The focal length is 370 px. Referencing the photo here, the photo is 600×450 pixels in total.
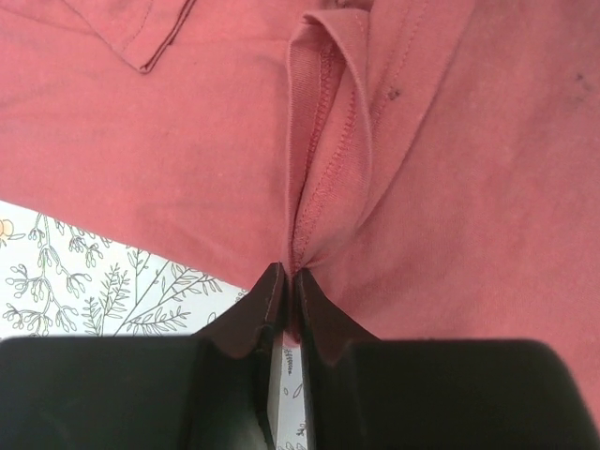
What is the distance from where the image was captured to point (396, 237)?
0.151m

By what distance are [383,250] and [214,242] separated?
0.078m

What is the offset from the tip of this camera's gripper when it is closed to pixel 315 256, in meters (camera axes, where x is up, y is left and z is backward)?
(0.006, -0.011, -0.003)

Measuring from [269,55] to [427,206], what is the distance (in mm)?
91

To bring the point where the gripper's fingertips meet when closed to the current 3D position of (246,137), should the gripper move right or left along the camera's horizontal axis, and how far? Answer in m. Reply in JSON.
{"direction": "left", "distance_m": 0.019}

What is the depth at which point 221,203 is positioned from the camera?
0.170 meters

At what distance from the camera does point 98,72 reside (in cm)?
17.7

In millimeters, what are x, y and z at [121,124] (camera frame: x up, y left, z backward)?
(51, 83, -177)

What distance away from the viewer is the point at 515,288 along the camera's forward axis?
0.485 ft

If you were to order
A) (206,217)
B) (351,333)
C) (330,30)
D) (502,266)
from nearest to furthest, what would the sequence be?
1. (351,333)
2. (330,30)
3. (502,266)
4. (206,217)

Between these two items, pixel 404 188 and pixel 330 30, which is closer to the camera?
pixel 330 30

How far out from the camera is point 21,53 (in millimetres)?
187

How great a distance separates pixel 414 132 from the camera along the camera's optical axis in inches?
5.63

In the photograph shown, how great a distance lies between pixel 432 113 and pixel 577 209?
66 mm

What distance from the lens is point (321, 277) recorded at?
0.159 metres

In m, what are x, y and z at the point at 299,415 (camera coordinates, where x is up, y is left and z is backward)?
(-0.095, -0.003, -0.185)

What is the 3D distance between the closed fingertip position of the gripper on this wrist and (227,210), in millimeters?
44

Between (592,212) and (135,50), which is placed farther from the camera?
(135,50)

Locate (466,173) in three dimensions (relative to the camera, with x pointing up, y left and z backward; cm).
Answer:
(2.1, -6.8, -14.3)

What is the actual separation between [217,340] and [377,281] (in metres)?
0.096

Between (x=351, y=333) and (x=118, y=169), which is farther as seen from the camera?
(x=118, y=169)

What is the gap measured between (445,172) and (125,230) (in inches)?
6.04

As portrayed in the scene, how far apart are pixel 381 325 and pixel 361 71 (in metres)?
0.104

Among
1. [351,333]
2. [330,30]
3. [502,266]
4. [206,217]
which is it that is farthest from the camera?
[206,217]

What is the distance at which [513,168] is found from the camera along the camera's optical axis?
5.50 inches

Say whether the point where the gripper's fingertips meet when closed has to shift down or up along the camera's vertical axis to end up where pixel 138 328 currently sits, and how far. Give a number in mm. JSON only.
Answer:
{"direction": "down", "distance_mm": 37}

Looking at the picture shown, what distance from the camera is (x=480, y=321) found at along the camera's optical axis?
153 millimetres
